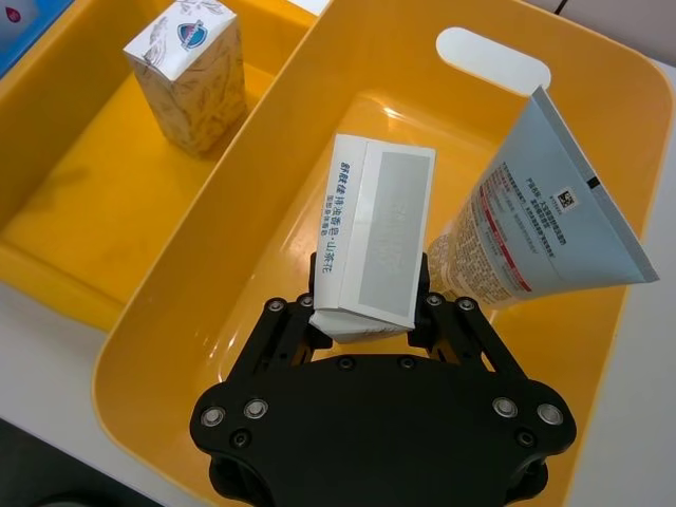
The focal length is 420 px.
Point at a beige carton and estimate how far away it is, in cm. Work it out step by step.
Pixel: (192, 90)
Edges: (145, 97), (241, 52)
Span in the image = √((241 - 145)² + (97 - 52)²) = 106 px
Physical span ≈ 6.6 cm
Distance from the camera = focal length · physical span / span in the image = 420 · 6.6 / 106 = 26.2 cm
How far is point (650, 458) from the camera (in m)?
0.281
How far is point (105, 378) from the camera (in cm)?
16.5
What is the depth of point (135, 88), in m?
0.335
